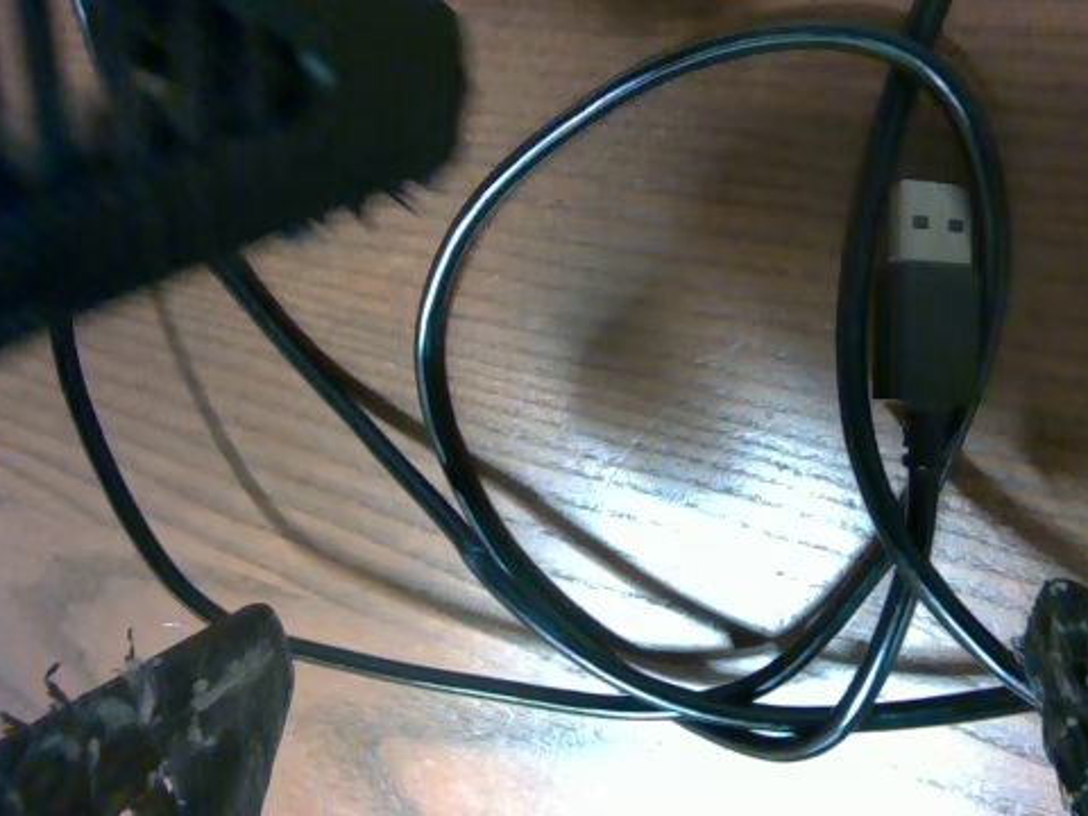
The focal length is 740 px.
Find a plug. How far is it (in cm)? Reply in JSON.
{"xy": [928, 286], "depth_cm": 11.0}
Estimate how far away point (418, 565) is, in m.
0.17
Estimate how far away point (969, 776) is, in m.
0.13
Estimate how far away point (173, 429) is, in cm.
18.4
